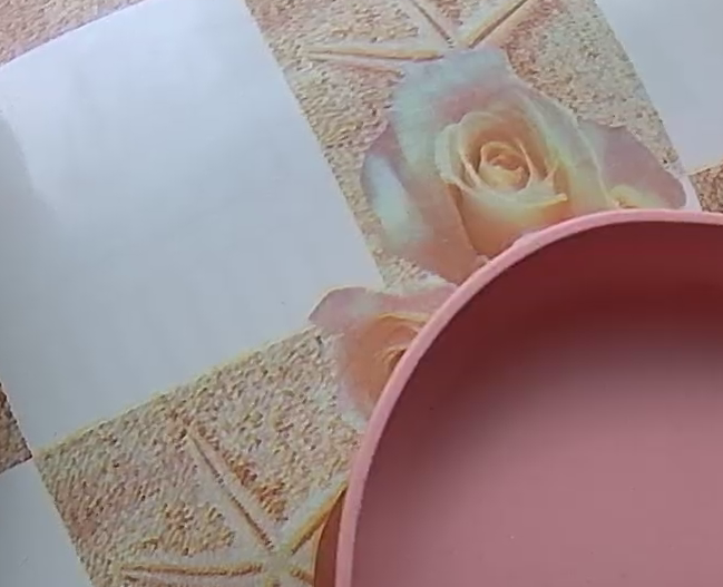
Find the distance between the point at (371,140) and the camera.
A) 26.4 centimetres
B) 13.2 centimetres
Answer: B
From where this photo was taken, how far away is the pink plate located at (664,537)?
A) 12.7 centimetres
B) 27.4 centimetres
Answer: A
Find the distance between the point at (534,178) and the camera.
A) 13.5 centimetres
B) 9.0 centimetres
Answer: A
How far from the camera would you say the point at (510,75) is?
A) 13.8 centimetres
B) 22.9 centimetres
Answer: A
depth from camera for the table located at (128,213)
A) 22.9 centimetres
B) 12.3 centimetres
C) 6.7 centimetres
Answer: B
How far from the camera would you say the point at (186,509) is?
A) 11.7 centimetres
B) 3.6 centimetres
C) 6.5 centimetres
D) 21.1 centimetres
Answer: A
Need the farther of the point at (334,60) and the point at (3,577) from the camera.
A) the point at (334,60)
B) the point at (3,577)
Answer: A
